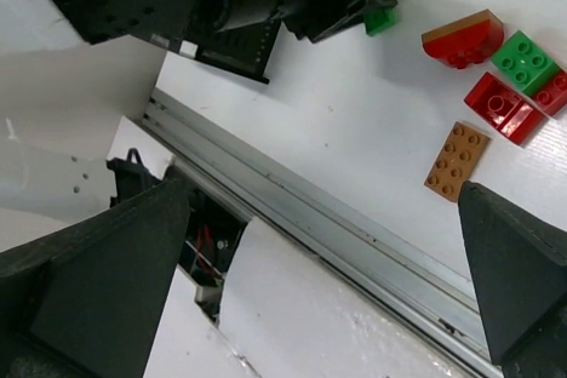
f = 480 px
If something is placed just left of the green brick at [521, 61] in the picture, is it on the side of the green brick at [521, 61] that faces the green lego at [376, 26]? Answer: yes
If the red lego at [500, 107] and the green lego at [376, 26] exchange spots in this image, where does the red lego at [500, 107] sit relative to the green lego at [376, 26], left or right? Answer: left
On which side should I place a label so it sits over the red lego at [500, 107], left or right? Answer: right
